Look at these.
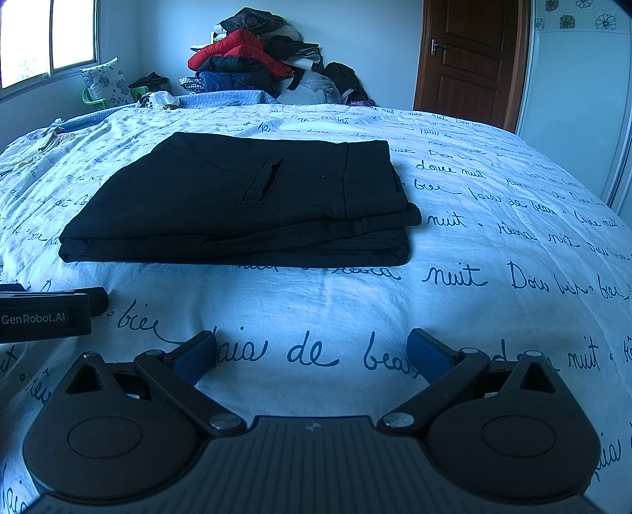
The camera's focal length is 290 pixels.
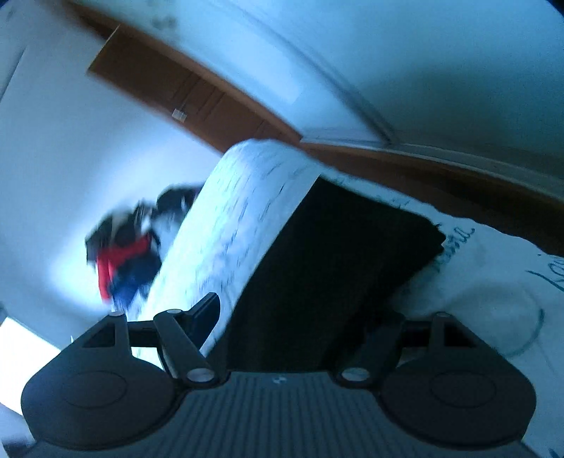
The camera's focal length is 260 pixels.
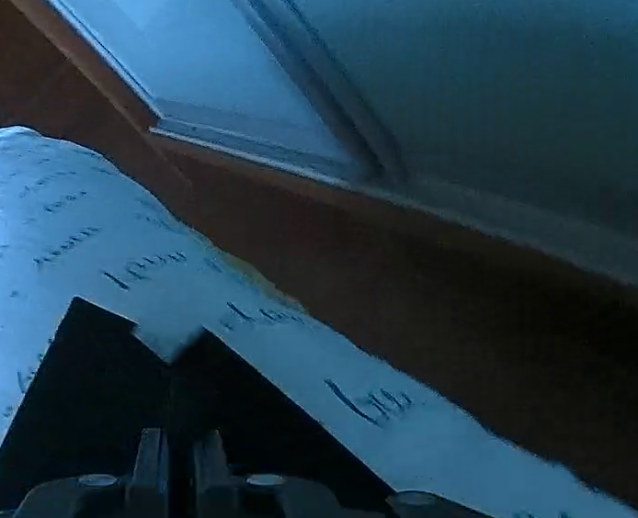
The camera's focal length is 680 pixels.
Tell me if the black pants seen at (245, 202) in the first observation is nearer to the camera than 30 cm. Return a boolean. true
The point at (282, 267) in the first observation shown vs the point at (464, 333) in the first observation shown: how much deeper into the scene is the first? about 4 cm
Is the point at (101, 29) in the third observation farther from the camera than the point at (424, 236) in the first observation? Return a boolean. true
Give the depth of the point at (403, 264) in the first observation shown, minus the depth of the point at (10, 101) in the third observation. -216 cm
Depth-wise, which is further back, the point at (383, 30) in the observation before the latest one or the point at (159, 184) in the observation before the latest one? the point at (159, 184) in the observation before the latest one
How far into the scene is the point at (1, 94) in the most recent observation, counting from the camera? about 232 cm
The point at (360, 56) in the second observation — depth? about 53 cm
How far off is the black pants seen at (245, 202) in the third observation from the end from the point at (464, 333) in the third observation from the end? about 16 cm
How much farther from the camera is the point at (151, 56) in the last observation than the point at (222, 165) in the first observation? 93 cm
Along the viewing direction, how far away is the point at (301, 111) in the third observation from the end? about 58 cm
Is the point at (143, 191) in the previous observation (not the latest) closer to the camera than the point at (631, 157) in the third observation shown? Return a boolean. false
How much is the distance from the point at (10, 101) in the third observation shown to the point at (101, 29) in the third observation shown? about 134 cm
